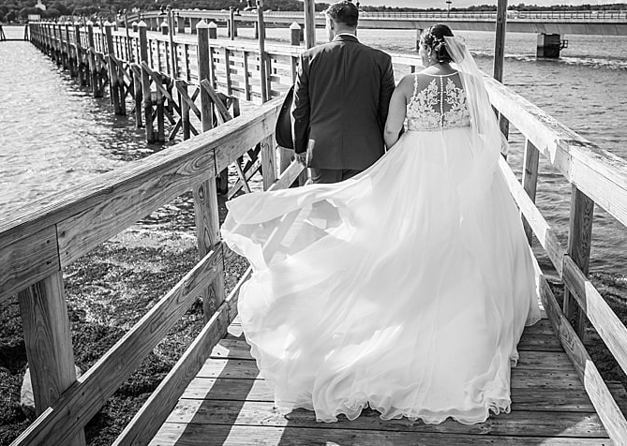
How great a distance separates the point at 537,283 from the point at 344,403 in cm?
202

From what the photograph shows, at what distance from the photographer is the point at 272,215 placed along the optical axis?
3773mm

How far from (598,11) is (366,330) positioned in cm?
5391

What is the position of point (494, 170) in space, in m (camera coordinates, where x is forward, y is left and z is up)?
(3.58, -0.98, 0.28)

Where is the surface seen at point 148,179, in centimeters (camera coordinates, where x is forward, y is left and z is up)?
(277, 65, 18)

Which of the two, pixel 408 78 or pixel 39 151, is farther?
pixel 39 151

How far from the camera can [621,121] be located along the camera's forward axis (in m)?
22.3

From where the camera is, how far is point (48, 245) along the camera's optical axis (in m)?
2.04

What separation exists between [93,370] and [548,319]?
8.49 feet

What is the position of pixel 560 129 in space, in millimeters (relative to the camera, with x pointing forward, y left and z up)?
(3633, -1373, 516)

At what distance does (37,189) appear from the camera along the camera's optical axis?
13691 millimetres

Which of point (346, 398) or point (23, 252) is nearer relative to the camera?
point (23, 252)

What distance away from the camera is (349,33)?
14.7 feet

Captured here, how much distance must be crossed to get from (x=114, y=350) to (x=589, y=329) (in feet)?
17.6

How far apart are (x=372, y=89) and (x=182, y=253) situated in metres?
5.85

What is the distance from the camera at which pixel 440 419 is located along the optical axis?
279 cm

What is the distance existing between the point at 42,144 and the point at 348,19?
15869mm

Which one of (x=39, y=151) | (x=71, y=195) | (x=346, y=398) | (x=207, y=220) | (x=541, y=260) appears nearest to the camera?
(x=71, y=195)

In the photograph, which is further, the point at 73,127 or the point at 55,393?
the point at 73,127

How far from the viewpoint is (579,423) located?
2801mm

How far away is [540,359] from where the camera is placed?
338cm

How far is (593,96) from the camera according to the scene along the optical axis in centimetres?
2982

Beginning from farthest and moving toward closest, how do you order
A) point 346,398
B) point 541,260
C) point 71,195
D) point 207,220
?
point 541,260 > point 207,220 > point 346,398 > point 71,195
